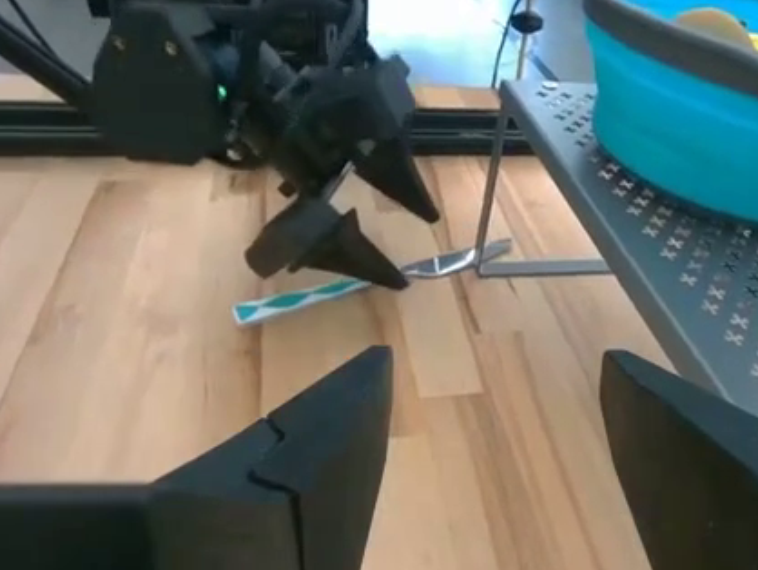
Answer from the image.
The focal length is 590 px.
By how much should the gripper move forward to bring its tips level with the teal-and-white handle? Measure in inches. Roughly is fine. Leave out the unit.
11
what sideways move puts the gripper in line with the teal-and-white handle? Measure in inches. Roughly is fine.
6 left
